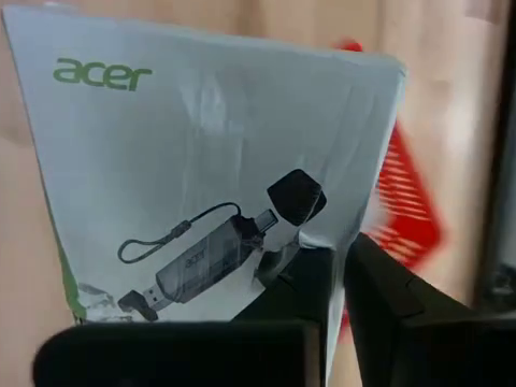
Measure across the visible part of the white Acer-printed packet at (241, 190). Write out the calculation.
True size ≈ 9.6 cm
Edges: (33, 139), (361, 220)
Apparent size = √((361 - 33)² + (220 - 139)²) = 338 px
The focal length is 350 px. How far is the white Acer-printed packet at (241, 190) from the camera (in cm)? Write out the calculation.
Depth = focal length × true size / apparent size = 350 × 9.6 / 338 = 9.9 cm
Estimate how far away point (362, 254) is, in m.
0.088
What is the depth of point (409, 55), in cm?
24.2
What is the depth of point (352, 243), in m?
0.096
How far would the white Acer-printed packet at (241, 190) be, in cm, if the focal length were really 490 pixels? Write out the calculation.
Depth = focal length × true size / apparent size = 490 × 9.6 / 338 = 13.9 cm
